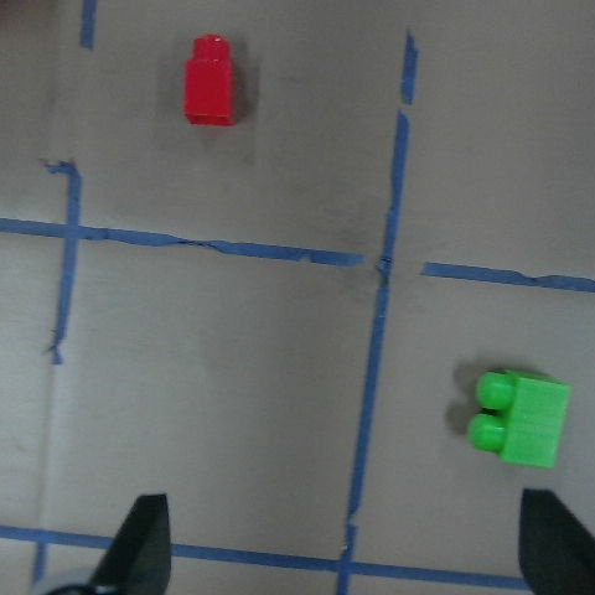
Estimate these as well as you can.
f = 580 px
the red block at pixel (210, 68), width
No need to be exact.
It's about 3 centimetres across.
